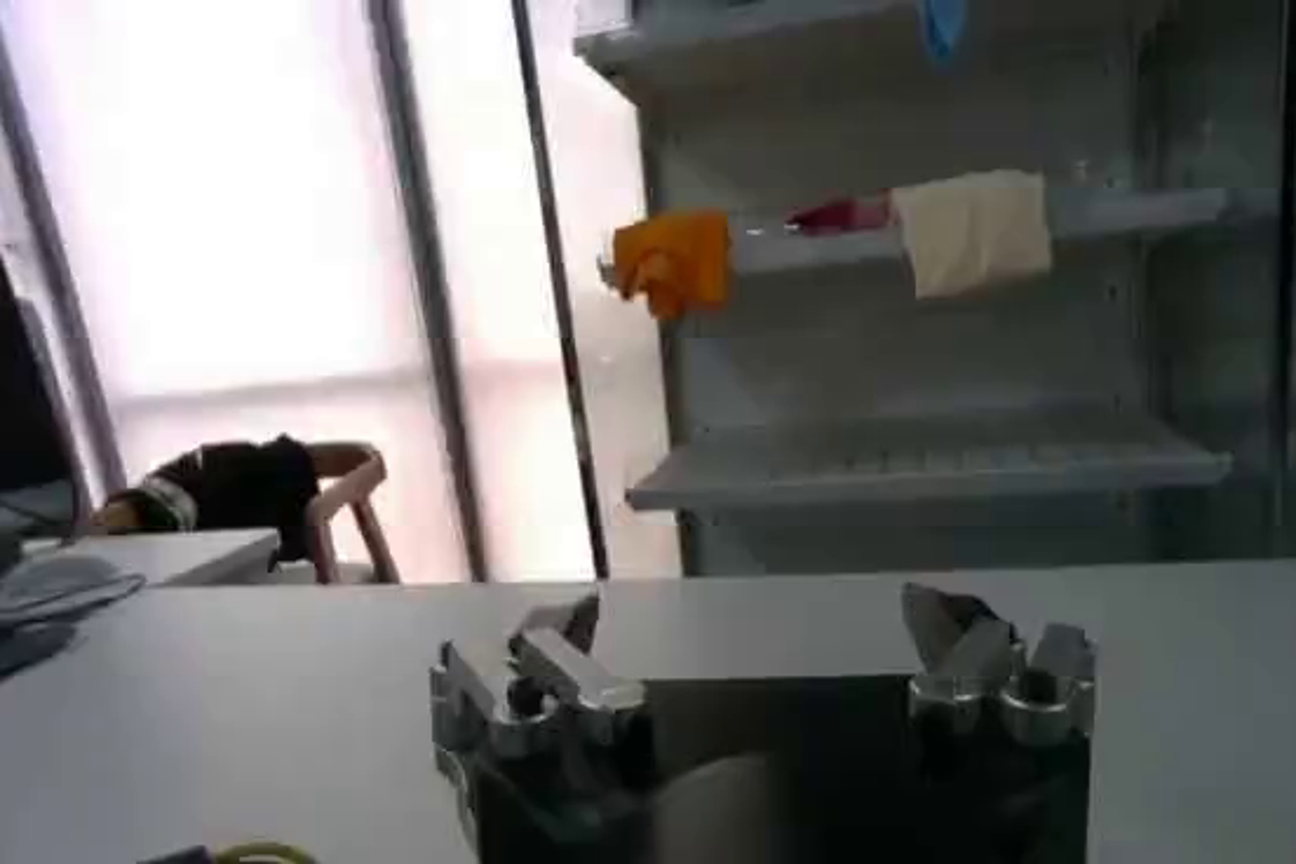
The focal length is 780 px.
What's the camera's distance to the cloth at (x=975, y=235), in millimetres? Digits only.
1080
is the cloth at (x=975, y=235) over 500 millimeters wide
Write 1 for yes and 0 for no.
0
